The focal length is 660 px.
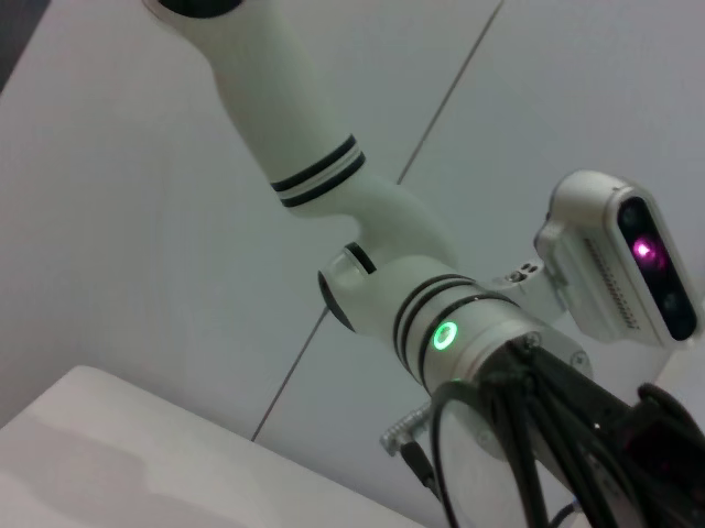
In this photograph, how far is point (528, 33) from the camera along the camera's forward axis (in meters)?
0.712

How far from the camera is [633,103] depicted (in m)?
0.741

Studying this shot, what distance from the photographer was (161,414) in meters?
0.662

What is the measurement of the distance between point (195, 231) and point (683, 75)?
22.00 inches

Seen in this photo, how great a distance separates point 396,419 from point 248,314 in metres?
0.206

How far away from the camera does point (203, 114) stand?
0.682 metres

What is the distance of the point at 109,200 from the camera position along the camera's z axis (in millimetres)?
683

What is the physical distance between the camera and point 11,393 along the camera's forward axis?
2.298ft

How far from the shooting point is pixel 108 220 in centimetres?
68.6

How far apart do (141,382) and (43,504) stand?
0.286 m

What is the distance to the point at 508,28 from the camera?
2.324 ft

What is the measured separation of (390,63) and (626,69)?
0.260m

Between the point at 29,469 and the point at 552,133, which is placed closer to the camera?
the point at 29,469

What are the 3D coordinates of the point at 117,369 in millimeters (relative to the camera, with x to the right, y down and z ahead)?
(-256, 109, 708)

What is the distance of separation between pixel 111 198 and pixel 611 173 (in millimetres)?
538

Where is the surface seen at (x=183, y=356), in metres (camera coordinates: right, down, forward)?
(-0.189, 0.098, 0.716)

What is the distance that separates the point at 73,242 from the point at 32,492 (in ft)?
1.025

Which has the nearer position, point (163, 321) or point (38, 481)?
point (38, 481)

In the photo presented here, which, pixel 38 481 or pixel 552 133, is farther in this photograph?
pixel 552 133

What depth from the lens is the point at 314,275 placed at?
71.8 centimetres

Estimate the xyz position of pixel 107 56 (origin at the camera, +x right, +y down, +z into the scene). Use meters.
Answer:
(-0.249, -0.207, 0.664)
